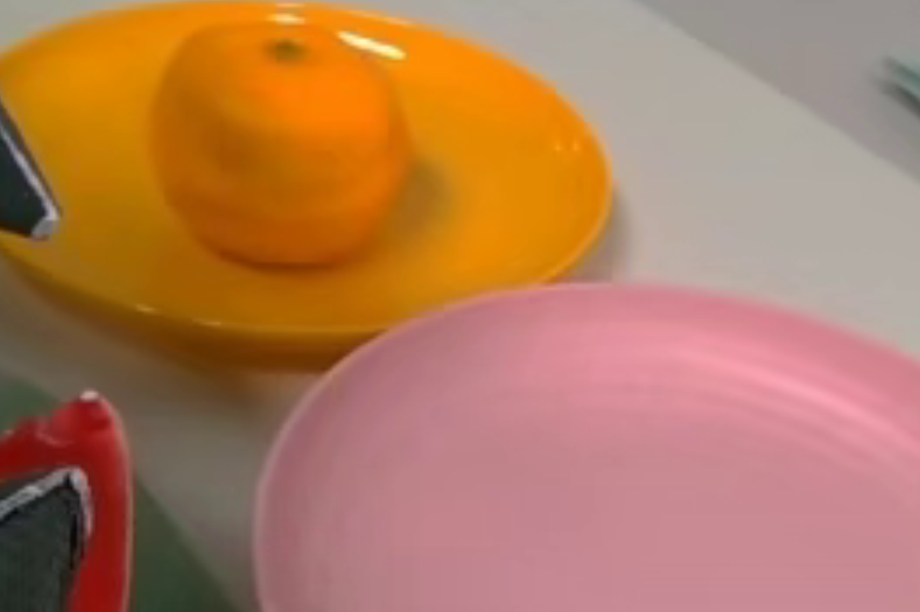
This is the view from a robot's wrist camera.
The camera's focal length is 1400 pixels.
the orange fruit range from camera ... 0.37 metres
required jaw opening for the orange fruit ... 0.07 metres
